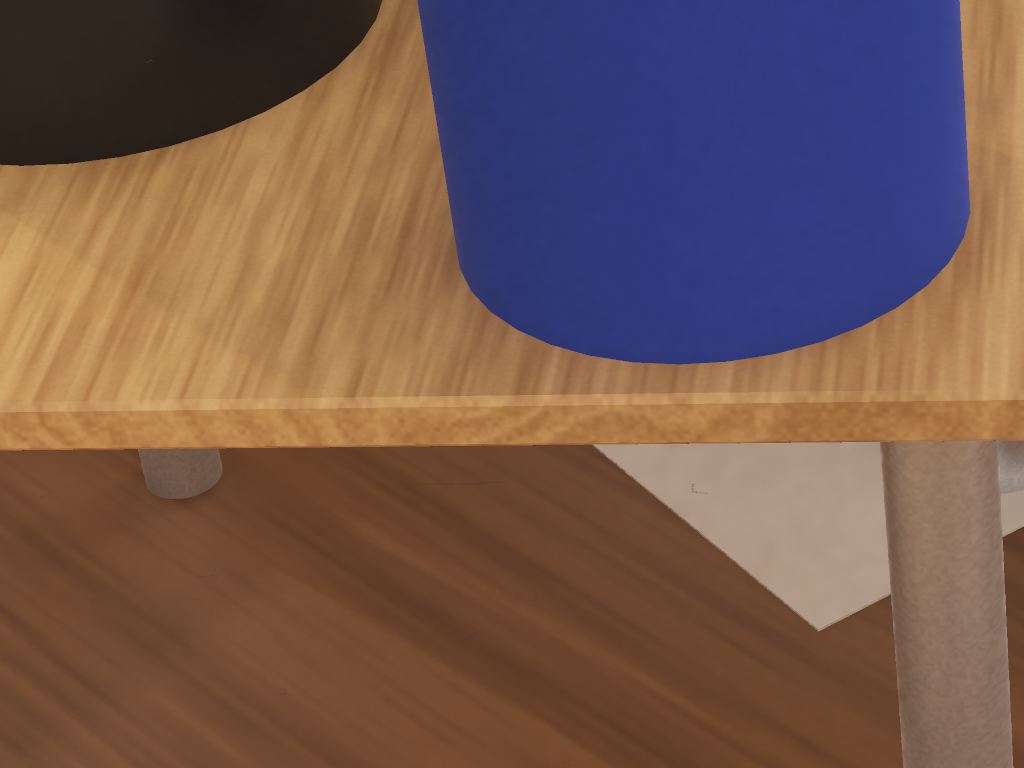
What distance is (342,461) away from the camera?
0.642 metres

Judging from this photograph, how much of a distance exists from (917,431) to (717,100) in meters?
0.050

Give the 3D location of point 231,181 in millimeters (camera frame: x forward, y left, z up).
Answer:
(465, 41, 29)

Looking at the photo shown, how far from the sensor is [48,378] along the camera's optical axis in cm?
42.8

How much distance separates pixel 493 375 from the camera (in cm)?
41.5

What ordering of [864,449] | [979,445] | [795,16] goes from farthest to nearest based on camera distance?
[864,449] > [979,445] > [795,16]

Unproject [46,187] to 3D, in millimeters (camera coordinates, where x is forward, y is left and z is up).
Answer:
(470, 68, 29)

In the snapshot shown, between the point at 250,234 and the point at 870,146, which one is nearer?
the point at 870,146

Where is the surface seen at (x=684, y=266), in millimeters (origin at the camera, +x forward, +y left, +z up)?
(404, -22, 15)

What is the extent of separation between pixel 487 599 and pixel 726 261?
20.7 centimetres

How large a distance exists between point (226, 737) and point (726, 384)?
197 millimetres

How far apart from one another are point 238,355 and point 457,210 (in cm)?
3.5

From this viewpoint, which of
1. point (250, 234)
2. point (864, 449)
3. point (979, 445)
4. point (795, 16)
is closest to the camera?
point (795, 16)

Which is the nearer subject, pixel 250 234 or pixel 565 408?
pixel 565 408

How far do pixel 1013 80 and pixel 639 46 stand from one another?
94mm

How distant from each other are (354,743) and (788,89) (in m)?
0.215

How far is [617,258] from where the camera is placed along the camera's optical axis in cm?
40.5

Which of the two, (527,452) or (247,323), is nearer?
(247,323)

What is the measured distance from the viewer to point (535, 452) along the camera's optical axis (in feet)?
2.088

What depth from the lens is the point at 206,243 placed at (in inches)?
17.77

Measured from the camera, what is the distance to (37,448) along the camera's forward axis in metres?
0.427

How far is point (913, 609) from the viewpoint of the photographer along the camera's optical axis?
1.430ft

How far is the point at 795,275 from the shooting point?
1.331 ft
